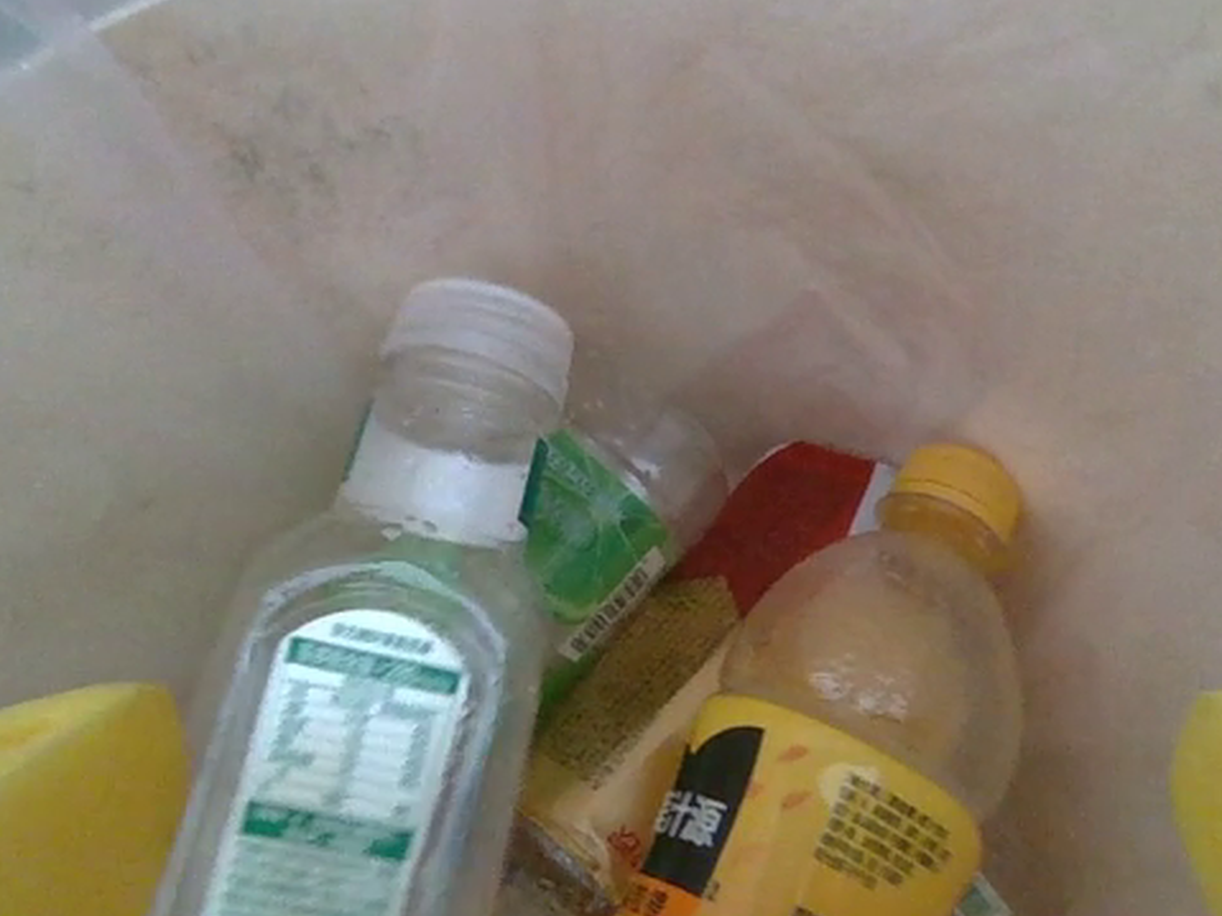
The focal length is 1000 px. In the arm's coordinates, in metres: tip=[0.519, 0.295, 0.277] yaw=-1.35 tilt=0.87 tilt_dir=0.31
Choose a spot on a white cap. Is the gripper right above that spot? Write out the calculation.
White cap: at (493, 322)
Going straight down, the gripper lands at: (734, 763)
Error right in the image ~ -0.047 m
Error up in the image ~ 0.083 m
Image right, in the arm's axes = (cos(yaw), sin(yaw)) = (cos(-1.35), sin(-1.35)) = (0.219, -0.976)
Image up, in the arm's axes = (-sin(yaw), cos(yaw)) = (0.976, 0.219)
Move = error right * image right + error up * image up = -0.047 * (0.219, -0.976) + 0.083 * (0.976, 0.219) = (0.071, 0.064) m
Goal = tip + move = (0.519, 0.295) + (0.071, 0.064) = (0.590, 0.359) m
Distance to move = sqrt(0.071**2 + 0.064**2) = 0.096 m
Lined up (within 0.02 m)? 0.096 >= 0.02, so no
